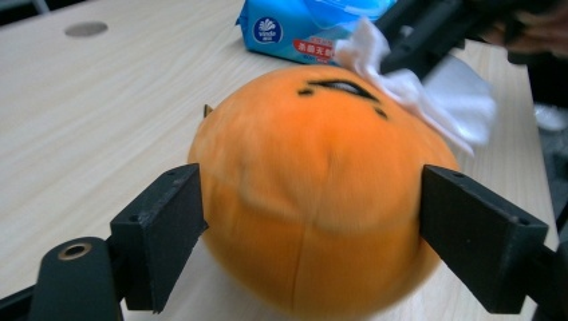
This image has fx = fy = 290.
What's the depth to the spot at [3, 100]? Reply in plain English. From the viewpoint of this photo, the spot at [3, 100] is 26.2 cm away.
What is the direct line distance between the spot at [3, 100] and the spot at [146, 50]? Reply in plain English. The spot at [3, 100] and the spot at [146, 50] are 14.3 cm apart.
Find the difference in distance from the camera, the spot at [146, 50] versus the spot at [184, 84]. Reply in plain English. The spot at [146, 50] sits deeper in the scene than the spot at [184, 84], by 4.7 cm.
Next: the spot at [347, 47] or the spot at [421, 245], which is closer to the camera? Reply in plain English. Looking at the spot at [347, 47] and the spot at [421, 245], what sits nearer the lens is the spot at [421, 245].
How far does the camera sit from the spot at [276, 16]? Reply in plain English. In this image, the depth of the spot at [276, 16] is roughly 30.2 cm.
